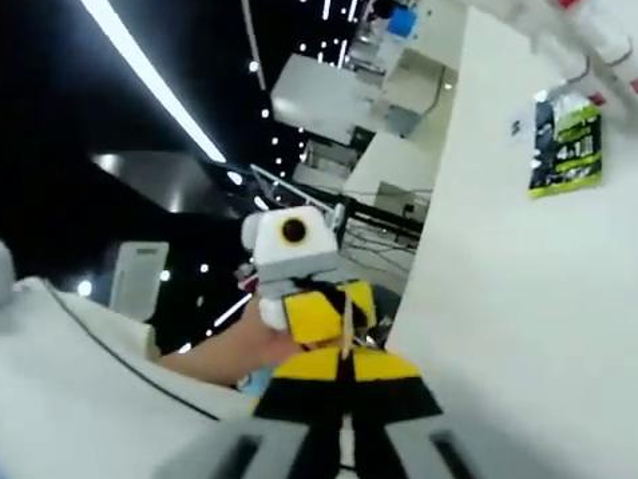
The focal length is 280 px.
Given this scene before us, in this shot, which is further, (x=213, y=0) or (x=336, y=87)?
(x=336, y=87)

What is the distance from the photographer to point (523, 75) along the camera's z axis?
0.968 feet

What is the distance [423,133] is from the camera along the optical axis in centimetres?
329.5

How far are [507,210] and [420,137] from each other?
3532mm

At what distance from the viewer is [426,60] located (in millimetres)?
3009

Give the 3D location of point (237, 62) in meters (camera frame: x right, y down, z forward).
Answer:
(-1.161, -2.344, 3.105)

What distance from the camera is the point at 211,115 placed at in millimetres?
3290

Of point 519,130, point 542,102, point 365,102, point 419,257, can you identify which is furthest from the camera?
point 365,102

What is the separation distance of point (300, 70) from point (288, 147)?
1583mm

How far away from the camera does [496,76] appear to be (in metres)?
0.384

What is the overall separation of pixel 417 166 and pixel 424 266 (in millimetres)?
1662

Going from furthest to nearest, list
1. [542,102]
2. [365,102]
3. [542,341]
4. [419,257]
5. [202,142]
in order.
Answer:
[365,102] > [202,142] > [419,257] > [542,102] > [542,341]

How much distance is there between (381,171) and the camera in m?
1.959

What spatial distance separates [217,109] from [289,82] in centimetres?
154.5

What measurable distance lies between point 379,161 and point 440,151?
3.305 feet

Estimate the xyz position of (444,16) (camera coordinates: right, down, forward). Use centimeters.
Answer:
(105.7, -196.1, 169.0)

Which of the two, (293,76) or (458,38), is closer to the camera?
(458,38)

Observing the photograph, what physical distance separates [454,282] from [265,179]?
528mm

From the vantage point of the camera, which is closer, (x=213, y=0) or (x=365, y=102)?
(x=213, y=0)

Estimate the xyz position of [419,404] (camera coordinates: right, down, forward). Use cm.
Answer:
(2.7, 4.8, 6.7)

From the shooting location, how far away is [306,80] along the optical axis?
418.5 centimetres

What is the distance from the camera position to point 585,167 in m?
0.167

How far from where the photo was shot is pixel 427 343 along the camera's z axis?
397 mm
